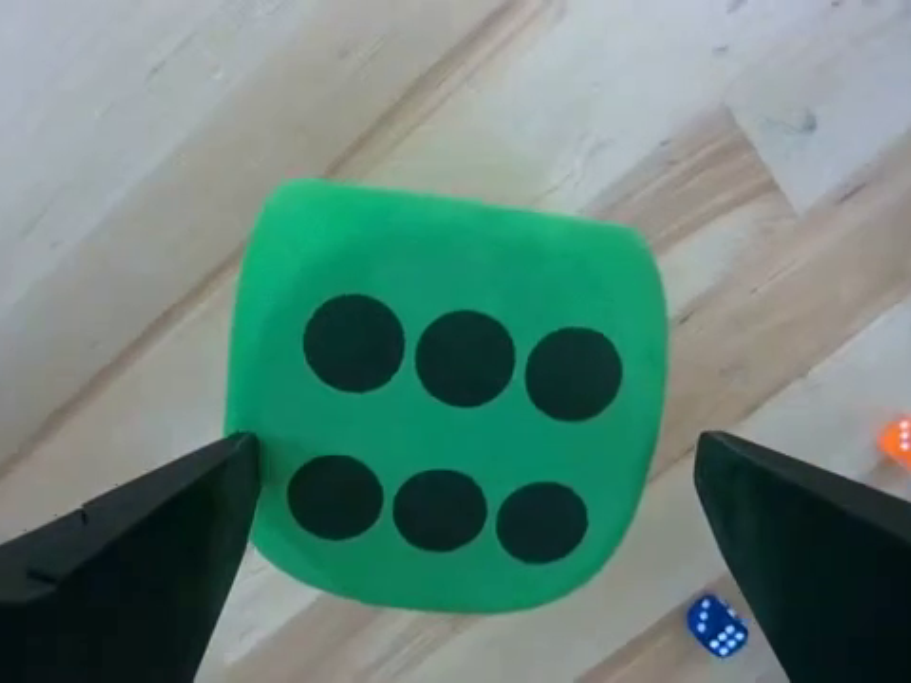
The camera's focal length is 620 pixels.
* **the bright green die alignment move from the tool axis:** 0.006 m left, 0.011 m up
* **the bright green die depth:** 0.103 m
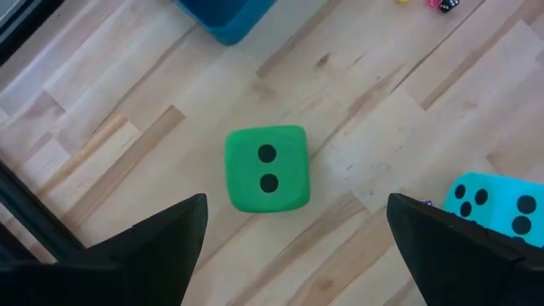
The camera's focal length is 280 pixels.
* **the bright green die depth:** 0.252 m
